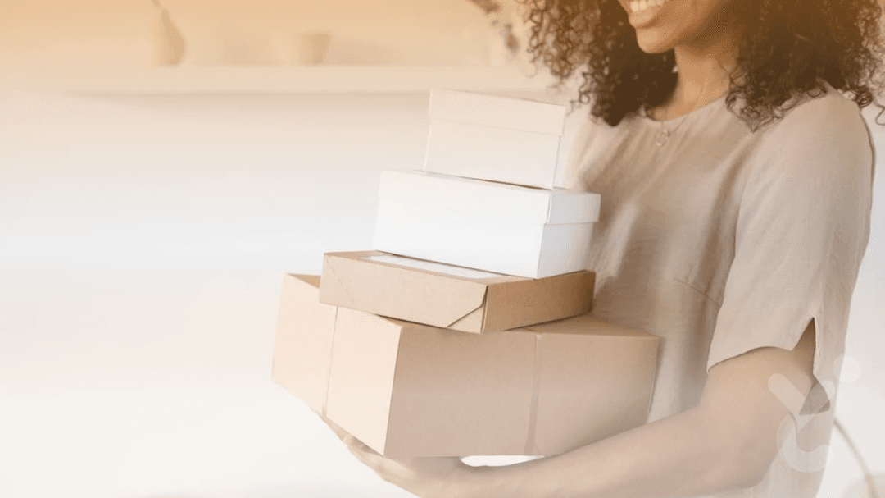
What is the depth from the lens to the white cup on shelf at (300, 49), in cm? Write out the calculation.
Edges: (269, 45), (330, 45)
Actual size across the view ≈ 12.7 cm
Size in pixels = 330 - 269 = 61 px
Focal length ≈ 860 px
Distance = focal length * actual size / size in pixels = 860 * 12.7 / 61 = 179.0 cm
